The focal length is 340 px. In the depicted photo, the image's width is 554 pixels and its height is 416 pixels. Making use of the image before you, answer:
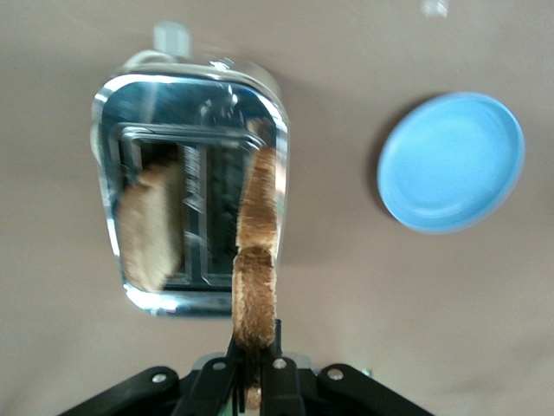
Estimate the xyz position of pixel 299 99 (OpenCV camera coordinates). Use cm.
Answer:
(2.5, -14.4, 43.0)

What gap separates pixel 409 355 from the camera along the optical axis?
2.190 feet

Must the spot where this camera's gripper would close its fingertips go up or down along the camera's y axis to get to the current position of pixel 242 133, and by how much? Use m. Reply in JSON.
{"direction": "up", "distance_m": 0.124}

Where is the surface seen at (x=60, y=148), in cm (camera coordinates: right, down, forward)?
(-29.1, -8.3, 44.0)

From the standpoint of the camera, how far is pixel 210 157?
0.276 metres

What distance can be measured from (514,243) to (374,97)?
354mm

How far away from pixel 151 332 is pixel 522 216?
0.657m

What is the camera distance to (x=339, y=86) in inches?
16.73

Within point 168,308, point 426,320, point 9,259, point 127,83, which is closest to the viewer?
point 127,83

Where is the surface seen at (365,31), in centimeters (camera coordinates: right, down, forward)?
(10.3, -21.5, 39.7)

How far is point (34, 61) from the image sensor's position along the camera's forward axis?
0.393m

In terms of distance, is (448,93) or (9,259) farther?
(9,259)

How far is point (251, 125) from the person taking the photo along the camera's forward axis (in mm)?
261

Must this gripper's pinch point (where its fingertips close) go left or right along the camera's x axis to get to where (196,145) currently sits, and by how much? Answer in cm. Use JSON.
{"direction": "left", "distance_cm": 5.5}

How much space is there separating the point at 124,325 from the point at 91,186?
0.881ft

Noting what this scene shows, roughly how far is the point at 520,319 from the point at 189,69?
722mm

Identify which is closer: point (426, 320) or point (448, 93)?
point (448, 93)

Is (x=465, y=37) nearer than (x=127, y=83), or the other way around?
(x=127, y=83)

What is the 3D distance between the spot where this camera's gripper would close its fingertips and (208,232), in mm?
161

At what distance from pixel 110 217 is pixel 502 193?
0.507 meters

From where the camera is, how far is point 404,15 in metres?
0.392

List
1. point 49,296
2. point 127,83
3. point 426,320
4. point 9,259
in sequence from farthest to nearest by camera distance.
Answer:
point 426,320, point 49,296, point 9,259, point 127,83

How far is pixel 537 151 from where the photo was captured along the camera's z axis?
0.480 metres

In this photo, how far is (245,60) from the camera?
0.405 meters

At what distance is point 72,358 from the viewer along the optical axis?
2.057ft

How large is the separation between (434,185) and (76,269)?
1.862 feet

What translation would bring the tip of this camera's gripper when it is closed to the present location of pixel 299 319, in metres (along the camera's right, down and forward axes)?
(0.045, 0.132, 0.442)
